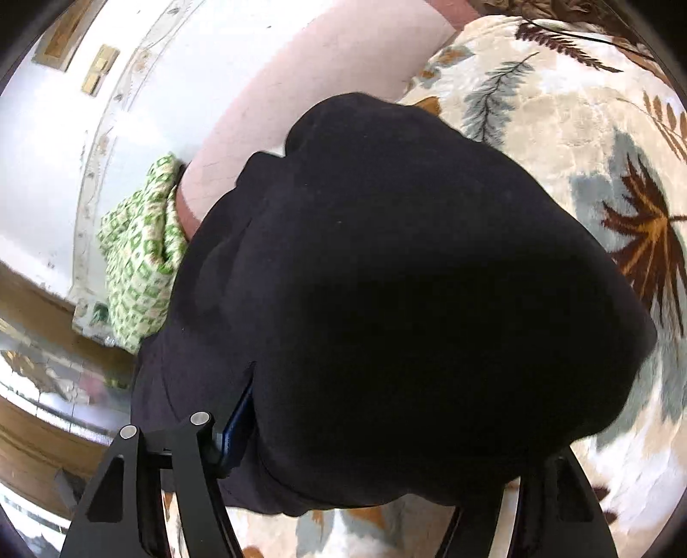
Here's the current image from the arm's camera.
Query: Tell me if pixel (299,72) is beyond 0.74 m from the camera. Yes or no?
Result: no
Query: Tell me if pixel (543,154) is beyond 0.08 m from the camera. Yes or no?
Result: yes
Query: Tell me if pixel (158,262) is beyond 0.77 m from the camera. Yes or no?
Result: no
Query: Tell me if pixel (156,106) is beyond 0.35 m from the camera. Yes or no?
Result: yes
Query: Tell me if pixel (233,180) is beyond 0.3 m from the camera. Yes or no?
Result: yes
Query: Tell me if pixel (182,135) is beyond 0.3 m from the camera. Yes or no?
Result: yes
